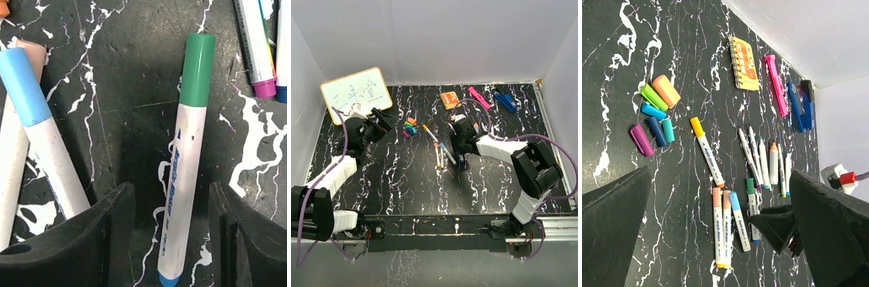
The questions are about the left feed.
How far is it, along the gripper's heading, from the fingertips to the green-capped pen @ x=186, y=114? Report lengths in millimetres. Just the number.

22

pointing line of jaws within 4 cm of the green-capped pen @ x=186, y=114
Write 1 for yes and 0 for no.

1

